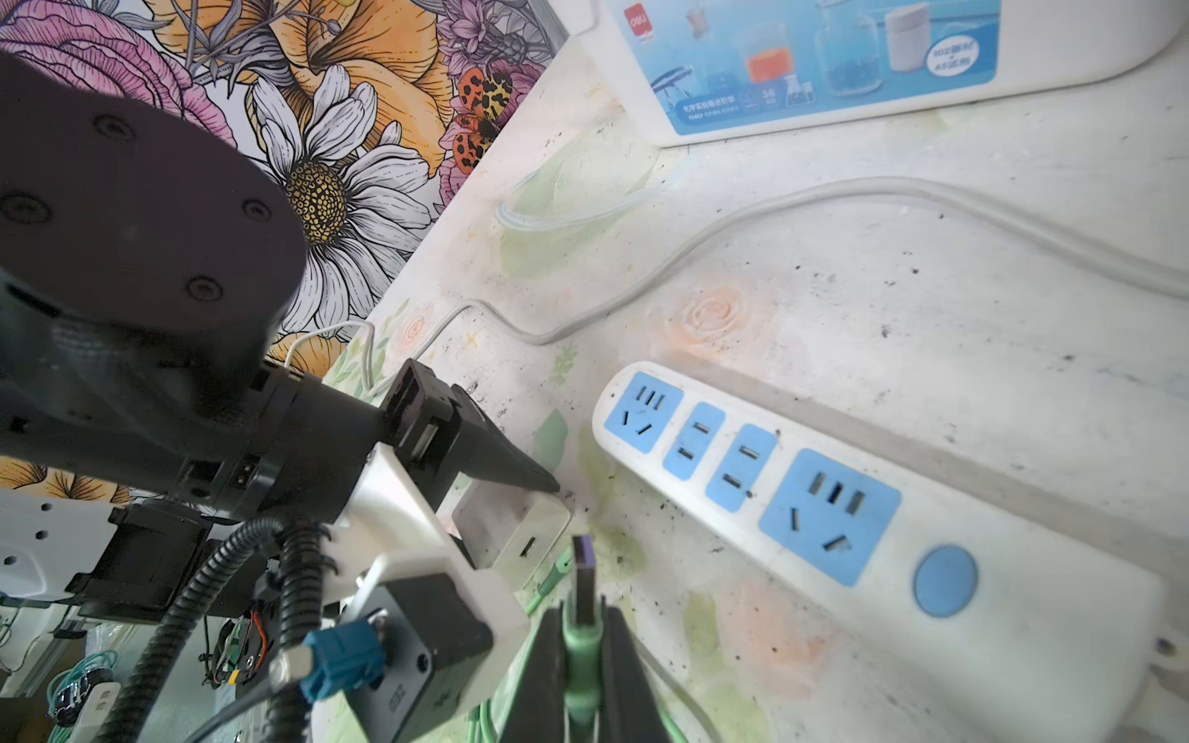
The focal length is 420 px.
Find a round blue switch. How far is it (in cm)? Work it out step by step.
Pixel: (947, 574)
Opposite edges: (929, 614), (962, 548)
Size in pixels = √((962 − 929)² + (614 − 548)²) = 74 px
True size ≈ 2.1 cm
Distance from the camera = focal length × true size ÷ size in pixels = 420 × 2.1 ÷ 74 = 11.9 cm
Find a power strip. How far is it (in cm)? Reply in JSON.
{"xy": [1025, 620], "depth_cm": 11.1}
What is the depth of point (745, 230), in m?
0.262
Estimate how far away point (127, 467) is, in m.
0.147
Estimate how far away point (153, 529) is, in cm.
34.8
